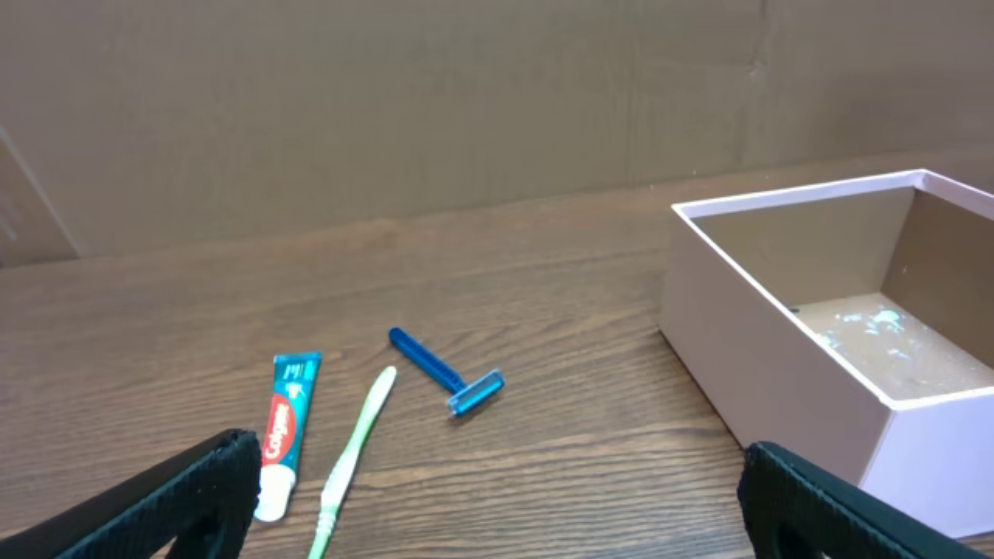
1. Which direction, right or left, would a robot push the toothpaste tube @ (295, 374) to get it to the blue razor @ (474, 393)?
right
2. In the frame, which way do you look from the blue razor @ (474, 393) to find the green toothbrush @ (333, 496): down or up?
down
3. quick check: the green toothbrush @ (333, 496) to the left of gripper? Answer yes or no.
yes
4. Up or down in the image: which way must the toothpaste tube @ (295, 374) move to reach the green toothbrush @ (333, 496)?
down
